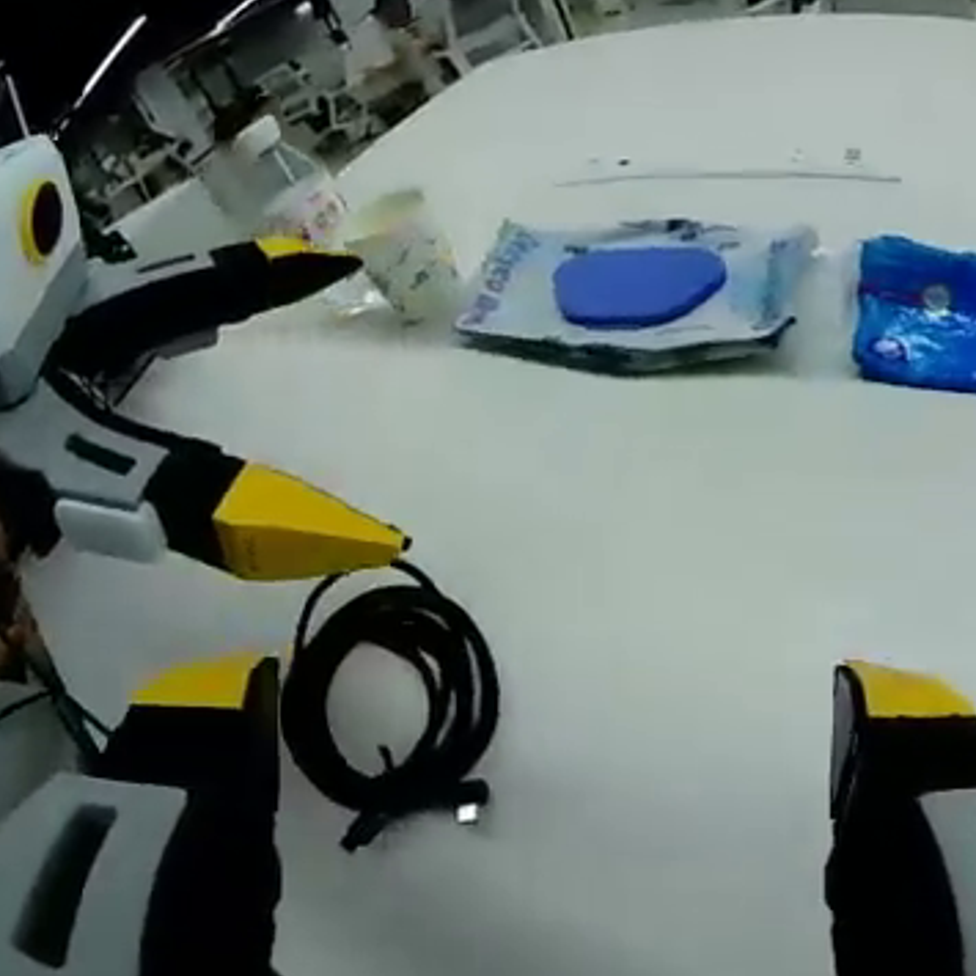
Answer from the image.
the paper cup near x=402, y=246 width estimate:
5.8 cm
